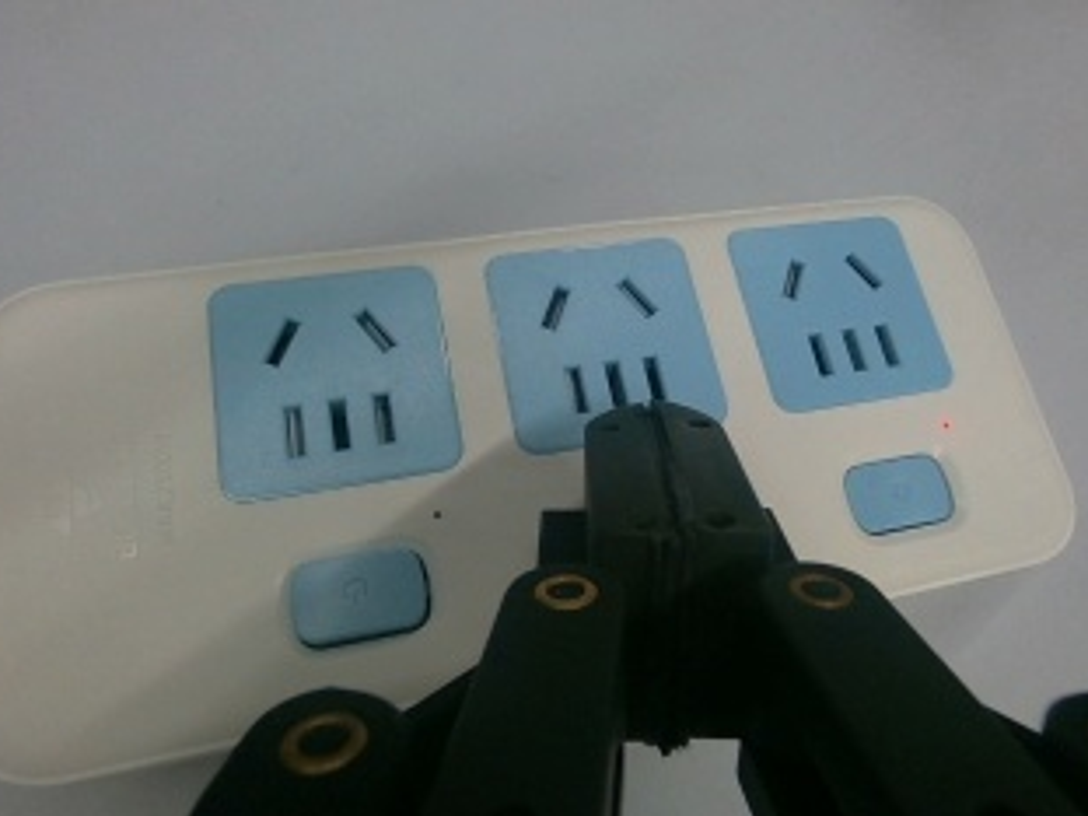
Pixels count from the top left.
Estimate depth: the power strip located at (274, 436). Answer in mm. Close to 109 mm.
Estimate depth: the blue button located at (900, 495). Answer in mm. Close to 121 mm.
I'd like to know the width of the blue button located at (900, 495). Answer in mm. I'd say 11 mm.
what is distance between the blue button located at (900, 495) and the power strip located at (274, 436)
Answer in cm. Around 9.7 cm.
